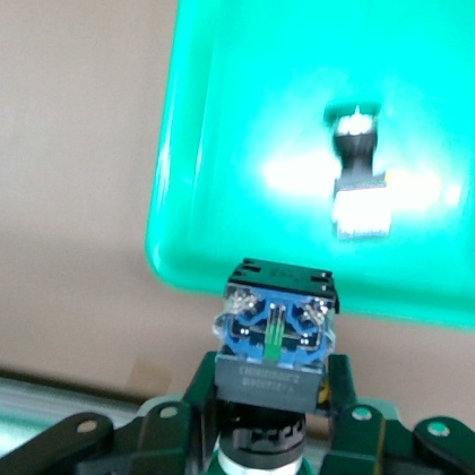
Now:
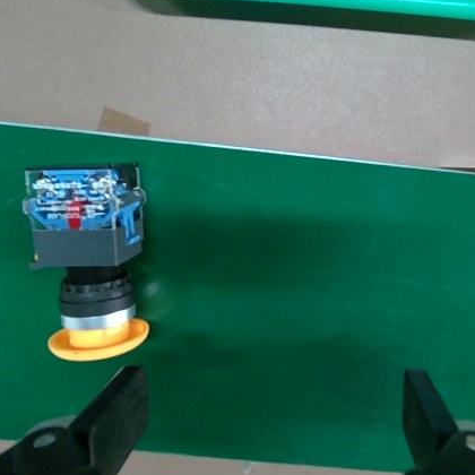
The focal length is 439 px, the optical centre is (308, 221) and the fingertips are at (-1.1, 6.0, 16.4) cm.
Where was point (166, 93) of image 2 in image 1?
[189, 351]
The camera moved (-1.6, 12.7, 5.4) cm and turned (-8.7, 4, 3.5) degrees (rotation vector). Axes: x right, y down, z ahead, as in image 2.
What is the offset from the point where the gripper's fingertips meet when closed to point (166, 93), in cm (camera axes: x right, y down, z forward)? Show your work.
Same point in image 1: (189, 351)
Lens distortion: small
Corrected for the turn = (189, 351) rotated by (8.7, -4, -3.5) degrees = (166, 291)
Parallax in y = 291 - 93 = 198 px
Pixels from centre = 291 - 221 = 70 px
Depth = (focal length * move down - pixels from centre * move ahead) / parallax = (439 * 12.7 - 70 * 5.4) / 198 = (5575.3 - 378) / 198 = 5197.3 / 198 = 26.2 cm
Right of the camera = (x - centre x) * depth / focal length = (166 - 308) * 26.2 / 439 = -8.5 cm
Down from the camera = (y - centre y) * depth / focal length = (93 - 221) * 26.2 / 439 = -7.6 cm
From the fingertips = (right, down, depth) - fingertips = (-8.5, -7.6, 26.2) - (-1.1, 6.0, 16.4) = (-7.4, -13.6, 9.8) cm
Between the fingers? no
